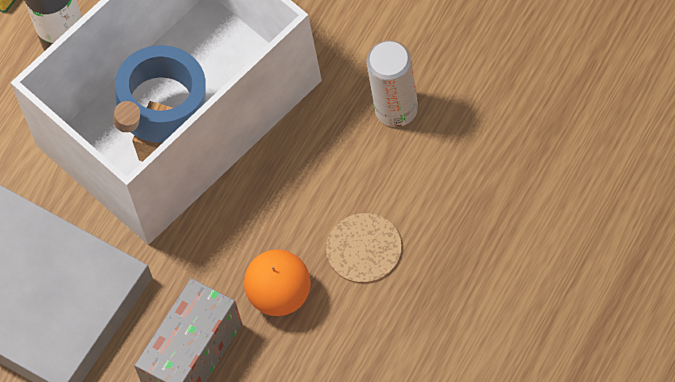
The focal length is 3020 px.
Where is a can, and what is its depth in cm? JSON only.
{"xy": [392, 83], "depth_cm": 357.1}
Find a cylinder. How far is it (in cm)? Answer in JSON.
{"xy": [126, 116], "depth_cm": 355.8}
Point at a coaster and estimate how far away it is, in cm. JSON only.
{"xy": [364, 247], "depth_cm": 361.1}
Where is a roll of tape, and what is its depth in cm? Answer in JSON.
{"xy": [161, 68], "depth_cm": 365.1}
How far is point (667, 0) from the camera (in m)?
3.722
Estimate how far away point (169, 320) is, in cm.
351.8
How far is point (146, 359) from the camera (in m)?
3.500
